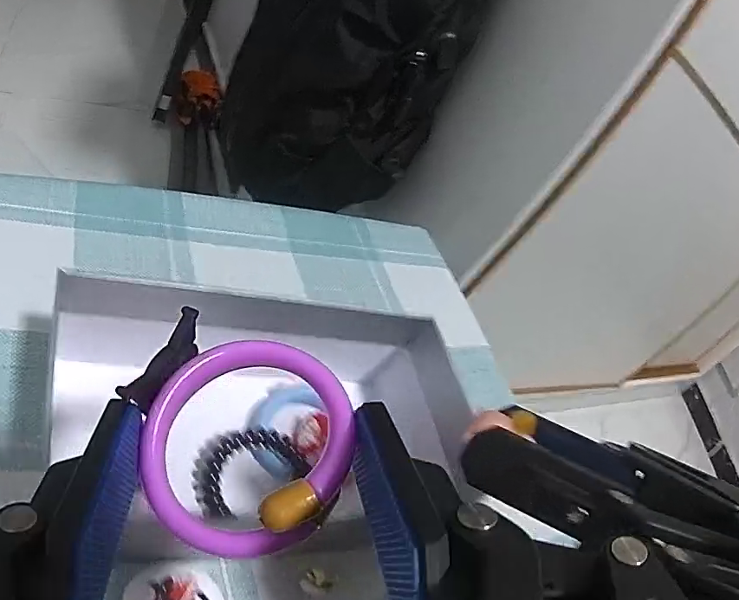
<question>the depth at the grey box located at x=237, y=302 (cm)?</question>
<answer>around 22.1 centimeters</answer>
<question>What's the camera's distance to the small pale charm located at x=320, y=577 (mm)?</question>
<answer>around 213 millimeters</answer>
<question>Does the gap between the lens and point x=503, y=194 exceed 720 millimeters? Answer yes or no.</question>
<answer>no</answer>
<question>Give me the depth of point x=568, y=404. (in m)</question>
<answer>around 1.150 meters</answer>
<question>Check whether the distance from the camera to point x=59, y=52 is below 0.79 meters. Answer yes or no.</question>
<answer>no</answer>
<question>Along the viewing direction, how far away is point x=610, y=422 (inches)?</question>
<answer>around 50.2 inches</answer>
